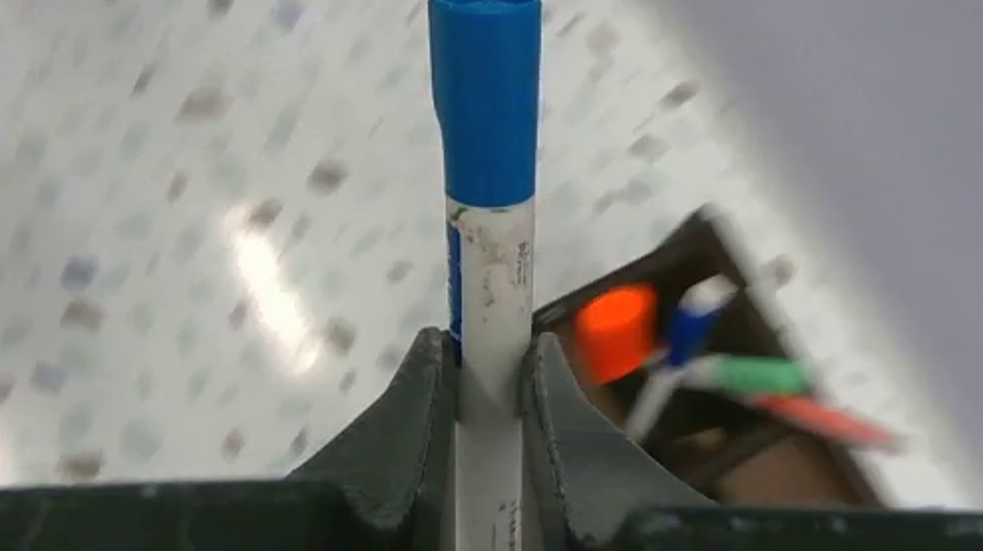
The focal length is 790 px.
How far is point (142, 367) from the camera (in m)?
0.375
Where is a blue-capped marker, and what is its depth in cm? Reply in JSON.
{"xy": [484, 98], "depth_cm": 11.0}
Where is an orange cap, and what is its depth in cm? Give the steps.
Location: (617, 329)
Edges: (615, 289), (615, 378)
Apparent span = 378 - 289 = 89 px
Real span ~ 3.3 cm
Distance from the camera = focal length * real span / apparent span = 790 * 3.3 / 89 = 29.3 cm
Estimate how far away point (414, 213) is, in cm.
42.9
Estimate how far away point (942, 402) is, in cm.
46.1
